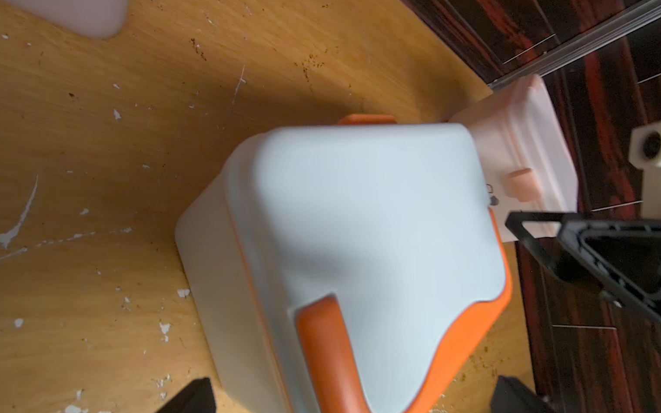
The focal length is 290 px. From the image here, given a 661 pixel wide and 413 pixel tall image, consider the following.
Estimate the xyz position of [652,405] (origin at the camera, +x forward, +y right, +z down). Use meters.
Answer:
(0.477, 0.593, 0.342)

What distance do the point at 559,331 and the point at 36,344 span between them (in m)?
0.825

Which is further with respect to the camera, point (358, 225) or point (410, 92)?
point (410, 92)

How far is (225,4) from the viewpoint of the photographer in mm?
312

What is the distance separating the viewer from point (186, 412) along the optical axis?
0.081 meters

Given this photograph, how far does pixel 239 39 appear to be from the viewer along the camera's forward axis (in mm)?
312

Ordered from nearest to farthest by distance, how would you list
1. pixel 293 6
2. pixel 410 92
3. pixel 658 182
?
pixel 658 182, pixel 293 6, pixel 410 92

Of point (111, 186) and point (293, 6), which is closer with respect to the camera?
point (111, 186)

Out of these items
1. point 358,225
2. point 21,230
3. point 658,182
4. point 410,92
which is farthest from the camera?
point 410,92

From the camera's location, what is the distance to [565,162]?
45.6cm

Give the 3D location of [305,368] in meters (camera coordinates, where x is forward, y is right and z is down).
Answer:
(0.118, -0.010, 0.063)

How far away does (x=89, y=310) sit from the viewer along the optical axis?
0.632ft

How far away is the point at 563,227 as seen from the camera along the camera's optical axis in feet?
0.646

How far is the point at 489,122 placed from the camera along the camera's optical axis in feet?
1.357

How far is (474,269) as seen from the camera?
0.198m

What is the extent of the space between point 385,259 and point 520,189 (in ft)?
1.217

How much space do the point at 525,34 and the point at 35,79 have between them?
31.69 inches

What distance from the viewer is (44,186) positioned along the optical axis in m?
0.196

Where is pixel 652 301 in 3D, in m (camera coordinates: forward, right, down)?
(0.176, 0.212, 0.059)

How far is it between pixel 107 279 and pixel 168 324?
49 mm

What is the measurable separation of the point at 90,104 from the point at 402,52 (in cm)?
45.5

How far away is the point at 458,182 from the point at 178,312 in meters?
0.228

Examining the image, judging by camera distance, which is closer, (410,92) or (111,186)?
(111,186)
